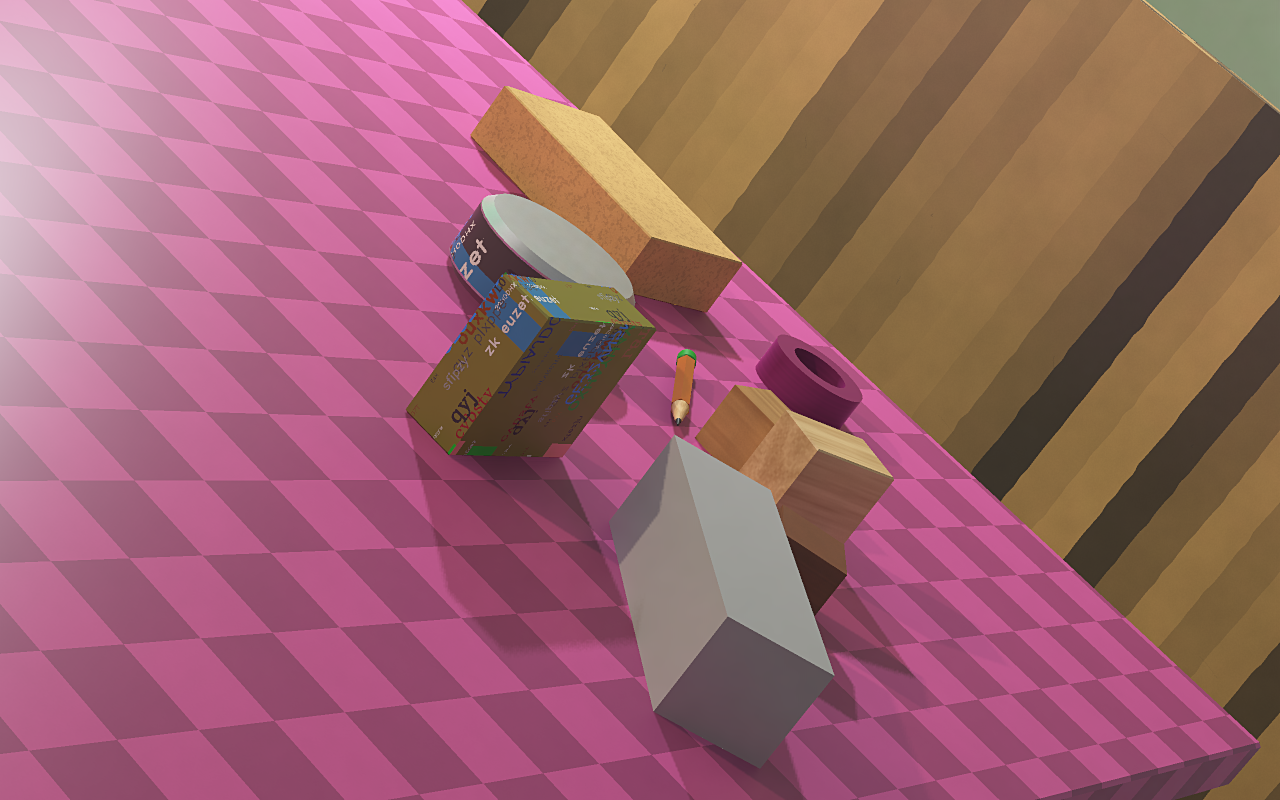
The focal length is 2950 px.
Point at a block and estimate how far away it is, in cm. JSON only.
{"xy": [718, 603], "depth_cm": 107.2}
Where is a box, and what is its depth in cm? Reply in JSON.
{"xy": [530, 368], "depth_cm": 115.3}
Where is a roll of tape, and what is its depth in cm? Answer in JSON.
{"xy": [808, 381], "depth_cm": 148.2}
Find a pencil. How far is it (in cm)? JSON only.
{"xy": [683, 384], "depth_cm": 138.1}
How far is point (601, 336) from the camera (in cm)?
117.7
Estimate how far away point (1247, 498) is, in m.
1.785
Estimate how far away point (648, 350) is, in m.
1.423
